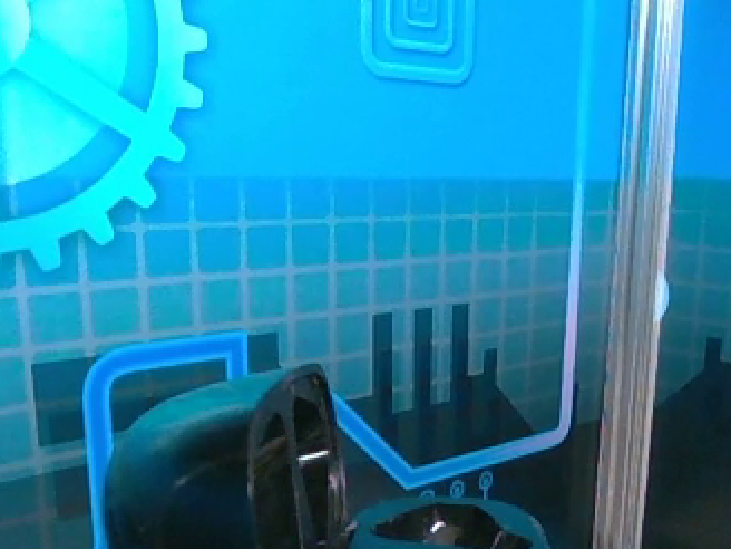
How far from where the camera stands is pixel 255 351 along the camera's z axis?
2.082ft

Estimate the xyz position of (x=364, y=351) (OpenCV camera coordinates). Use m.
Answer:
(0.000, 0.062, 0.695)

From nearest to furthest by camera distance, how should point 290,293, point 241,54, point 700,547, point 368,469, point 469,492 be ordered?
point 241,54 < point 290,293 < point 368,469 < point 469,492 < point 700,547

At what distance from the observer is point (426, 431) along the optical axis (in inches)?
29.34

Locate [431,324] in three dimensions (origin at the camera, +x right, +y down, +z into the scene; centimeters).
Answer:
(5.6, 4.3, 73.6)

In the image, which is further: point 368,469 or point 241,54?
point 368,469

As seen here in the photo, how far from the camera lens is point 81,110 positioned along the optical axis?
54.9 cm

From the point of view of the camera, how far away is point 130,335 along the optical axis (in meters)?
0.577

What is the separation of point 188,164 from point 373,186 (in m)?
0.154

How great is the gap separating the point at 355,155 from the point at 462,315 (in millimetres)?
176

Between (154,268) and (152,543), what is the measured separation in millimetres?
530

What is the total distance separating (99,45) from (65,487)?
0.897 ft

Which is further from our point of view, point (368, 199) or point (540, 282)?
point (540, 282)

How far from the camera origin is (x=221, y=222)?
0.611 metres

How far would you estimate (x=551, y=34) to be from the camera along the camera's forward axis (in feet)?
2.585

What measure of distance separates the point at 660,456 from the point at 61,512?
60.2cm

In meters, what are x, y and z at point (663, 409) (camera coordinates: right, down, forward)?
(0.310, 0.140, 0.874)

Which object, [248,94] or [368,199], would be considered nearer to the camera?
[248,94]

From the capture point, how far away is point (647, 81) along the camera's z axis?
0.841 meters

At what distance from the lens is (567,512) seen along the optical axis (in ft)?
2.876

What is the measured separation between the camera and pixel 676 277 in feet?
2.795

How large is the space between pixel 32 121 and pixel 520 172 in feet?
1.367

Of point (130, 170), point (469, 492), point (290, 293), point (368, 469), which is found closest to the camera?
point (130, 170)
